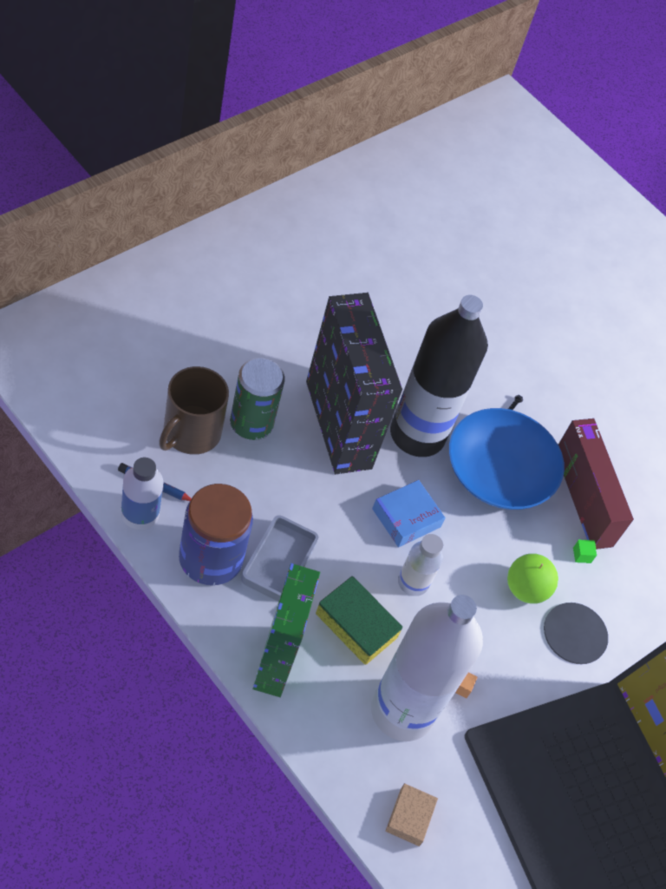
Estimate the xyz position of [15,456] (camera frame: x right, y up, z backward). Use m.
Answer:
(-0.570, -0.021, -2.291)

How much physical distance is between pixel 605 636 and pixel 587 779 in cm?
21.9

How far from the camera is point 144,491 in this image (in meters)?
1.699

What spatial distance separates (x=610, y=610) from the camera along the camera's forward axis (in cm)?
183.5

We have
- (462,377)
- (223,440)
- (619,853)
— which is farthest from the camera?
(223,440)

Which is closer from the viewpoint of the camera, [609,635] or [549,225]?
[609,635]

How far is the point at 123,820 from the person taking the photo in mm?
2307

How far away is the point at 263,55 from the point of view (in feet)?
11.462

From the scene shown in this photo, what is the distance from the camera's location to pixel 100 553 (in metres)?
2.589

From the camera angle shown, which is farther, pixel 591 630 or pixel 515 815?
pixel 591 630

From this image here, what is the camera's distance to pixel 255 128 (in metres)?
2.026

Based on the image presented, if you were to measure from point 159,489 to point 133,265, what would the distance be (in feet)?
1.559

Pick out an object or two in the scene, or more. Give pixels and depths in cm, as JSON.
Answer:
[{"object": "can", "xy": [257, 398], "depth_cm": 179.5}, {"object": "tray", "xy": [278, 556], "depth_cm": 178.6}]

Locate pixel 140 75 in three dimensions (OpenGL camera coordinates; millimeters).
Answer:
(-409, 781, -2710)

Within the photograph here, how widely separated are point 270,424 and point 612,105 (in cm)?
219.2

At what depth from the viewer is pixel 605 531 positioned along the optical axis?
6.037 feet

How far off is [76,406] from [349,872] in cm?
103.5

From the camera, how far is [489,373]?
203.5cm
